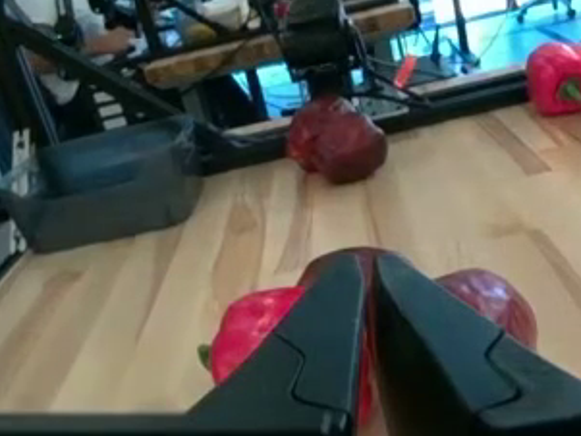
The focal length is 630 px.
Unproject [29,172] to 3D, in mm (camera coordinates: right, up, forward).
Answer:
(-296, 52, 723)

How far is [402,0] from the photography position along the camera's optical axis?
1.143 metres

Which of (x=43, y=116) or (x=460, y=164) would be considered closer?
(x=460, y=164)

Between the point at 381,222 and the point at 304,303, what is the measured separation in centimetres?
46.6

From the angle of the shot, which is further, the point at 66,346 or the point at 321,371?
the point at 66,346

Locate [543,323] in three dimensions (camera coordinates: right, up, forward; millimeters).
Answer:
(151, -63, 370)

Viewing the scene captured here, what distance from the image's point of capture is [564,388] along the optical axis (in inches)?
2.40

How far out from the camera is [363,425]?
0.332 meters

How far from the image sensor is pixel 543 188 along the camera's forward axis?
52.5 centimetres

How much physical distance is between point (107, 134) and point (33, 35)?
136 mm

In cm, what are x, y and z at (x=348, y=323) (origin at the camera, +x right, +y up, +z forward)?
(0.7, -1.3, 7.8)

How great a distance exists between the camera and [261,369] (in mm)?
67

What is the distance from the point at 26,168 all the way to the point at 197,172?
20.2 cm

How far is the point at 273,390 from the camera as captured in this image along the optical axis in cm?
6.2

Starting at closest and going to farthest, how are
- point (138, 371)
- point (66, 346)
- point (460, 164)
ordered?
1. point (138, 371)
2. point (66, 346)
3. point (460, 164)

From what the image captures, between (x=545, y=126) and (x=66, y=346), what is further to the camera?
(x=545, y=126)

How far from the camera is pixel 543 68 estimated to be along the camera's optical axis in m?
0.663

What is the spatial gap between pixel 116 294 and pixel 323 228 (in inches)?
7.40

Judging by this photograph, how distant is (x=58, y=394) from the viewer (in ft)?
1.431

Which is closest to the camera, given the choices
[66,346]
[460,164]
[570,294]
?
[570,294]

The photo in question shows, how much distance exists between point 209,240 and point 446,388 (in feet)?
1.801

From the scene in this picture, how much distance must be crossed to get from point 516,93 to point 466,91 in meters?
0.063

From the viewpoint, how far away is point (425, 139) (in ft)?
2.327
